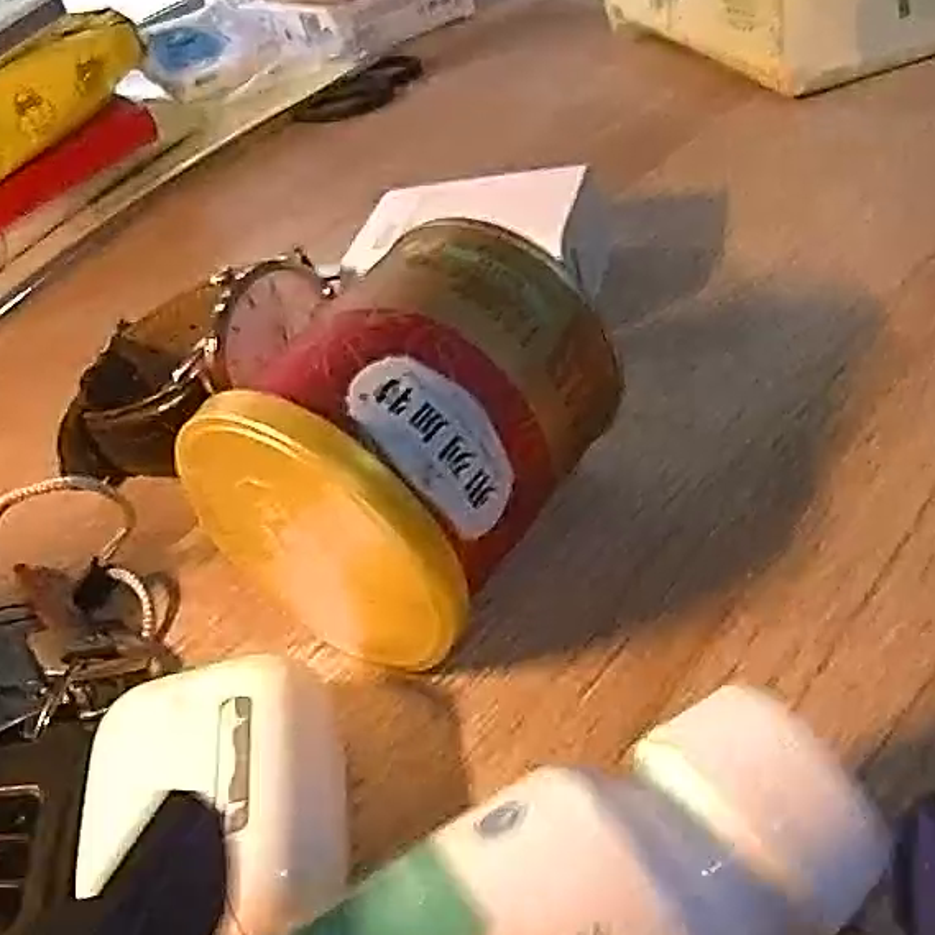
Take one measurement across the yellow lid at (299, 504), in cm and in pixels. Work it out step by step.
Physical span ≈ 5.4 cm
Edge pixels: (196, 415), (456, 639)
Span in the image = √((456 − 196)² + (639 − 415)²) = 343 px
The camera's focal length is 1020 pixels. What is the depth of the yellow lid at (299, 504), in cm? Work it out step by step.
Distance = focal length × physical span ÷ span in the image = 1020 × 5.4 ÷ 343 = 16.1 cm
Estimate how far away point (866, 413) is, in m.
0.20
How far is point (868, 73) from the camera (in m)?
0.32
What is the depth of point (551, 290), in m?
0.17
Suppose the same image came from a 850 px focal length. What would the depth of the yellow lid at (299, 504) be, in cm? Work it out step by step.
Distance = focal length × physical span ÷ span in the image = 850 × 5.4 ÷ 343 = 13.4 cm
